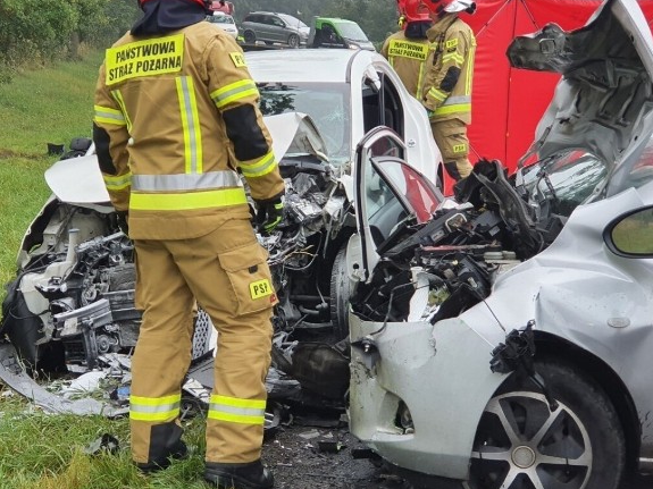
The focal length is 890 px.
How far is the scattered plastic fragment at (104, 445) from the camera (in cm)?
354.7
